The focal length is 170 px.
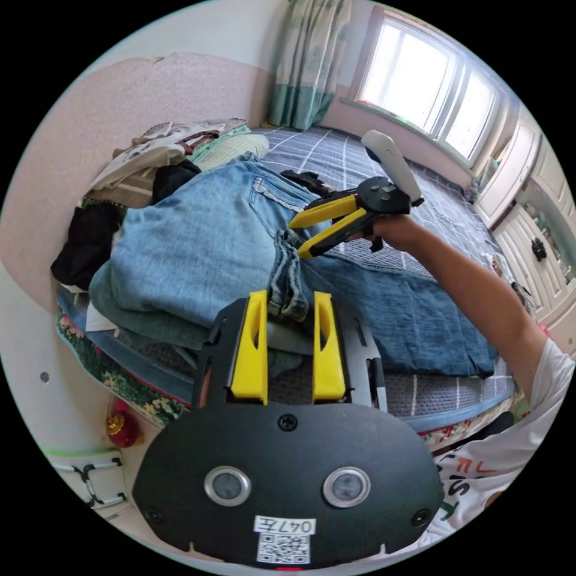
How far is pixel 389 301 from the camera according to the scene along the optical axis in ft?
1.118

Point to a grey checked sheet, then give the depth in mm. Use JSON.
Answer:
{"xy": [360, 161], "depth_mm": 834}

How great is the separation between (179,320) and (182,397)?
0.158 meters

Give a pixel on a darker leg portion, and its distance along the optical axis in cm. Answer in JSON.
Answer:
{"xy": [414, 311], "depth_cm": 34.1}

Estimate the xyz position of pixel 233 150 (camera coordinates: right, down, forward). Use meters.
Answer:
(-0.174, -0.425, 0.381)

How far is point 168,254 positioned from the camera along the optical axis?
5.63 inches

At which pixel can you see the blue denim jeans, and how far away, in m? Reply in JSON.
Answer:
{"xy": [198, 251], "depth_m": 0.163}

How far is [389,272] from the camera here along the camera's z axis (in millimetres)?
385

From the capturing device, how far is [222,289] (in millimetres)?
158

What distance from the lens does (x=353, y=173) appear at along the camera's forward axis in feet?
2.249

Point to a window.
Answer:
(432, 90)

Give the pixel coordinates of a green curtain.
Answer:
(305, 66)

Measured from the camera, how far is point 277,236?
0.286 m

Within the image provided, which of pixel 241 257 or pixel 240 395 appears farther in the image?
pixel 241 257

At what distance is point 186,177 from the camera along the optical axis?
24.4cm

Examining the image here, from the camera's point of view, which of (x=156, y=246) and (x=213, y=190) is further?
(x=213, y=190)

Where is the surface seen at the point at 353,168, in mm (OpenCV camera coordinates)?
(335, -663, 730)

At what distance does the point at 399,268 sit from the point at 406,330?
178mm

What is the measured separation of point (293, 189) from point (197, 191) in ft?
0.785

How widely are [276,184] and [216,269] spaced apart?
0.961 ft

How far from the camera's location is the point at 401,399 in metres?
0.239

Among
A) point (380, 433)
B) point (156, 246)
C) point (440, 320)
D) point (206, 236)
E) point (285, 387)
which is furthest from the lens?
point (440, 320)
